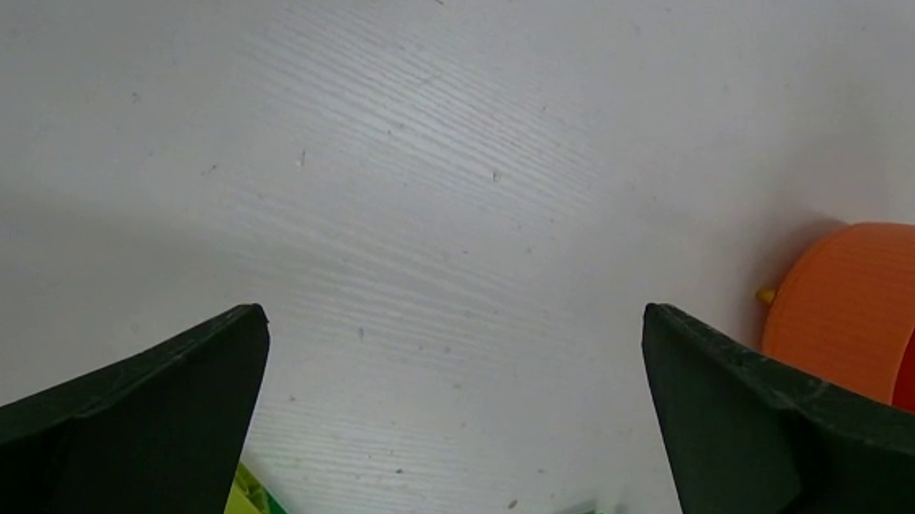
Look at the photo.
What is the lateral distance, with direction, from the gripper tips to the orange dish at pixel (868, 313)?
20.7cm to the right
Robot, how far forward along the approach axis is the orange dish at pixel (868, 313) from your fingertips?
approx. 9.4cm
